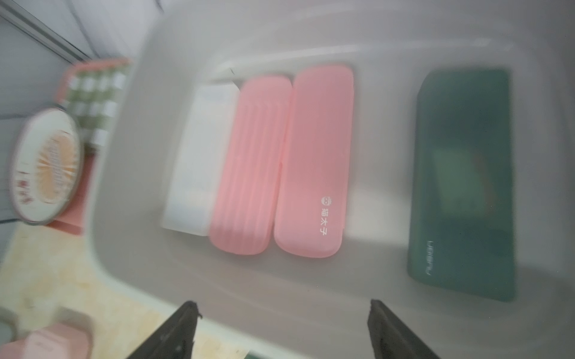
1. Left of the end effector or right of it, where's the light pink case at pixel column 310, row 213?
Right.
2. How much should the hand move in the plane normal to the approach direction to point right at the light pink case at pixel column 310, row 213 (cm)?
2.7 cm to the right, 3.1 cm down.
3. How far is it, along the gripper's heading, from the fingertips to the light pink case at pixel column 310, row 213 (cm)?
11.9 cm.
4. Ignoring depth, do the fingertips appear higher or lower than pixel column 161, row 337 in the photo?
Higher.
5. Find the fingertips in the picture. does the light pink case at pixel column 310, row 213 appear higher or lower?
Higher.
